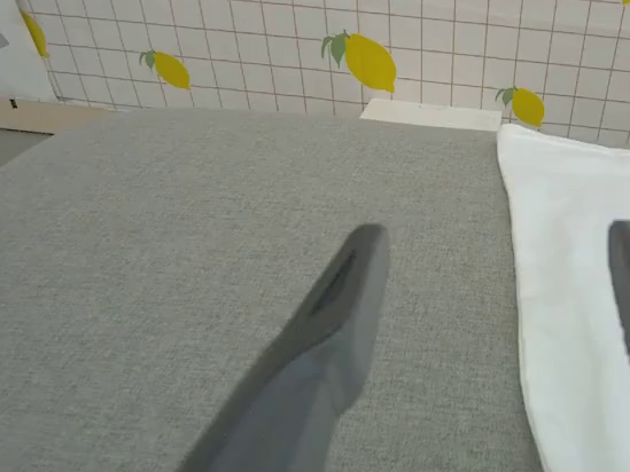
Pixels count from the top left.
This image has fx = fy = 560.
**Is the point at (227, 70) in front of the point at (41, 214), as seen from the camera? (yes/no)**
no

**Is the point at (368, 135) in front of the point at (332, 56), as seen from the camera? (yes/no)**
yes

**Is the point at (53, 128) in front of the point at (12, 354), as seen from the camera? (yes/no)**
no

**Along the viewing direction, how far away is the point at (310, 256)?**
29.3 cm

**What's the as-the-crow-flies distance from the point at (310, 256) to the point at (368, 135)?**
13.5 cm

